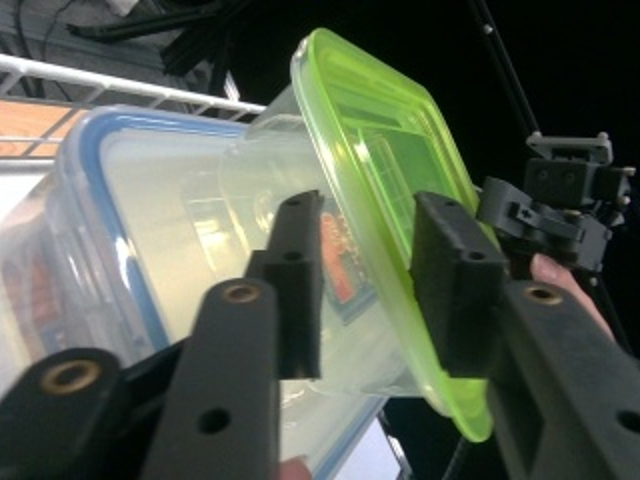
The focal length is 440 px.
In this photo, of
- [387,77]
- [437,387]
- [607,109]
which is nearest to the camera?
[437,387]

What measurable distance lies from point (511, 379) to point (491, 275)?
19 millimetres

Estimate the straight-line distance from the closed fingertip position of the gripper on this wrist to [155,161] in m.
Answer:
0.066

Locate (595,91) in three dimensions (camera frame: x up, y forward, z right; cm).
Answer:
(36.4, 102.6, 67.2)

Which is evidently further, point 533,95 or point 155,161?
point 533,95

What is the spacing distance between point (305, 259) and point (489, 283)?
3.6 centimetres

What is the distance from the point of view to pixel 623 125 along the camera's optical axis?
3.334 feet

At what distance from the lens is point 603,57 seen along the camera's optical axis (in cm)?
100.5

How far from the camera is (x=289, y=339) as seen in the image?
0.281 ft

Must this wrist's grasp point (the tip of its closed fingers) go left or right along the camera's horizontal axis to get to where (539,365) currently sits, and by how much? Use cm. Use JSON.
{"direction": "right", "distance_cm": 2.3}

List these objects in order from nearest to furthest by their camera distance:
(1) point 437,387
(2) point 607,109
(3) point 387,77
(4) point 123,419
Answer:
(4) point 123,419 → (1) point 437,387 → (3) point 387,77 → (2) point 607,109

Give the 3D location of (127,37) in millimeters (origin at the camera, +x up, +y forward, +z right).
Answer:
(652, 1412, -618)

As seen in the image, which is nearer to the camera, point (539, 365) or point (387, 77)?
point (539, 365)

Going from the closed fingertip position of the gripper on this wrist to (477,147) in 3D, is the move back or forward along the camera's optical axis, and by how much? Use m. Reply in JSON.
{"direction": "forward", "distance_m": 1.053}

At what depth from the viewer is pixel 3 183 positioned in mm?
159

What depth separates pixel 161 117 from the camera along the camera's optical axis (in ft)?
0.454

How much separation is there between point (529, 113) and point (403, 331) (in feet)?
3.792

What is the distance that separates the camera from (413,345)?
0.376 ft

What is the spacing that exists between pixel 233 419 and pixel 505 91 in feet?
4.056

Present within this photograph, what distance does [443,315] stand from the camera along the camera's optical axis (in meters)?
0.089

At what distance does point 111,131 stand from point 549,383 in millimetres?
119

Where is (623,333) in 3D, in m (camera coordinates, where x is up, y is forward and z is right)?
(-0.247, 1.109, 0.803)

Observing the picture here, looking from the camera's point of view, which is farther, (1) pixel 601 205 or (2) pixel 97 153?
(1) pixel 601 205

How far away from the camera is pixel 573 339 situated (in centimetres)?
6.4

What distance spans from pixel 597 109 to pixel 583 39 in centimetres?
17.1

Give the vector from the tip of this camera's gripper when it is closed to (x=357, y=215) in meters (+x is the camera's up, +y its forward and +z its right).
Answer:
(0.002, 0.008, 0.001)

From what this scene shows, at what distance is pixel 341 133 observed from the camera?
0.114 meters
